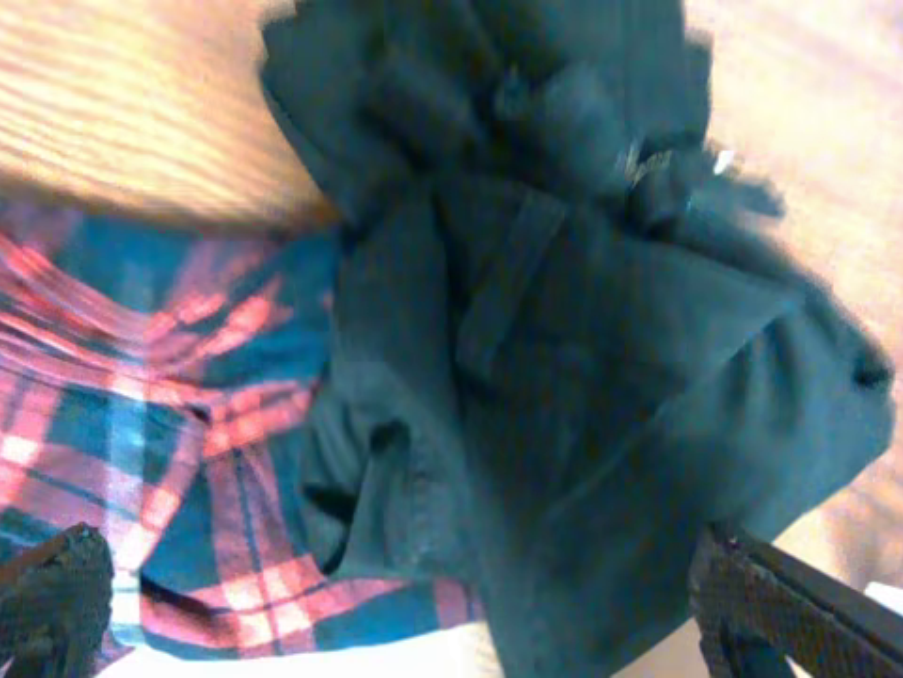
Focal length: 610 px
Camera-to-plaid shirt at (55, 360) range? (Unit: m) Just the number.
0.22
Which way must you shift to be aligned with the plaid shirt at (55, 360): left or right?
left
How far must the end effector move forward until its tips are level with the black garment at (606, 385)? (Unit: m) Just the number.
0.10
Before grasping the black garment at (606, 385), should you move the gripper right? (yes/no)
Yes
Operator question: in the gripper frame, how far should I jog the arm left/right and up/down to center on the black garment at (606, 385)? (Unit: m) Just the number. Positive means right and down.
(0.07, 0.03)
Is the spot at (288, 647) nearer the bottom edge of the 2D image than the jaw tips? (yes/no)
Yes
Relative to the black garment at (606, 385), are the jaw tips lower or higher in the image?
Lower
